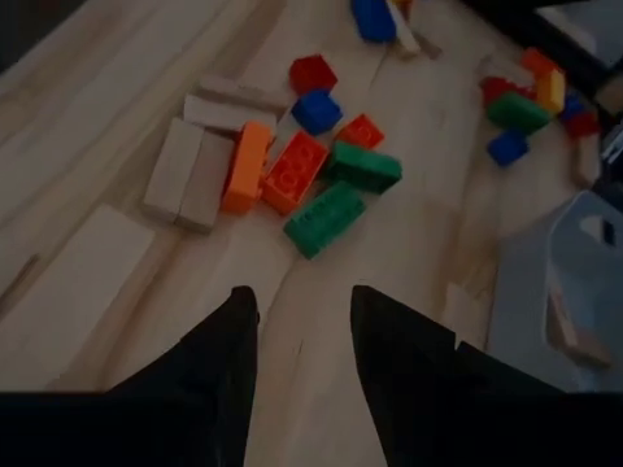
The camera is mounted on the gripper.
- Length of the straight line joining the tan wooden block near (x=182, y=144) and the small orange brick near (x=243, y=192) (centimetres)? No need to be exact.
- 6 cm
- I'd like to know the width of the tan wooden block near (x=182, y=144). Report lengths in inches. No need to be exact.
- 1 in
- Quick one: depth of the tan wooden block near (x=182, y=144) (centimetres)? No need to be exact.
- 30 cm
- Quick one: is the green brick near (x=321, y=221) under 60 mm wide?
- Yes
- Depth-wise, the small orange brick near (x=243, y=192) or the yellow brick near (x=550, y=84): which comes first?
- The small orange brick
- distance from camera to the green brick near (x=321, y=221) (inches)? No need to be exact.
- 13 in
